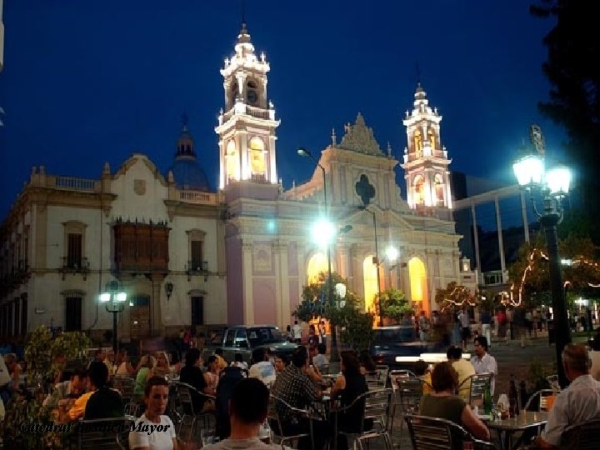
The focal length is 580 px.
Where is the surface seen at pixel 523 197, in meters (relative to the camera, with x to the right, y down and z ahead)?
(22.39, -2.71, 58.34)

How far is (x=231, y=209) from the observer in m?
40.0

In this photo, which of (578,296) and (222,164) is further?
(222,164)

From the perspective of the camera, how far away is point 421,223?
166 feet

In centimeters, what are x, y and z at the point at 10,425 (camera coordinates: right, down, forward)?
(-240, 166, 484)

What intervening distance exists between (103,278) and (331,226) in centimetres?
1665

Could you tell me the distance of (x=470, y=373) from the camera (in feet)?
31.7

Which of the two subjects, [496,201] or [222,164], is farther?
[496,201]

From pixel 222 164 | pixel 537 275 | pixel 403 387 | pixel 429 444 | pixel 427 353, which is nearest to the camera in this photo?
pixel 429 444

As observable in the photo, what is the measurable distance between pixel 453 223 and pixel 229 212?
910 inches

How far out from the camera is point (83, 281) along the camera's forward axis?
33625 mm

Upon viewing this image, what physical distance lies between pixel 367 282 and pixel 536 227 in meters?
30.1

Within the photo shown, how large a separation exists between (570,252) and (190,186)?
39.4m

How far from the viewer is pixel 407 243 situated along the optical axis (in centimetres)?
4853

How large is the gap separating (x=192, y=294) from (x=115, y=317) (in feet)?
48.2

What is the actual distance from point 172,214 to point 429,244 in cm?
2345

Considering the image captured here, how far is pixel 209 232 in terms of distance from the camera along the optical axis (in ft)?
129

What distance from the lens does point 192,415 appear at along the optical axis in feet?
35.4

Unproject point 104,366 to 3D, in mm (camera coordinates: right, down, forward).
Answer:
(-2397, 1733, 7152)

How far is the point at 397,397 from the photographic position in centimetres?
1444

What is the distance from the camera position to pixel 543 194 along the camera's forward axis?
10.7 meters

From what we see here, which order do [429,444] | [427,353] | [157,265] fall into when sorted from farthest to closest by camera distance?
[157,265] → [427,353] → [429,444]

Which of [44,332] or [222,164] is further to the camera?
[222,164]
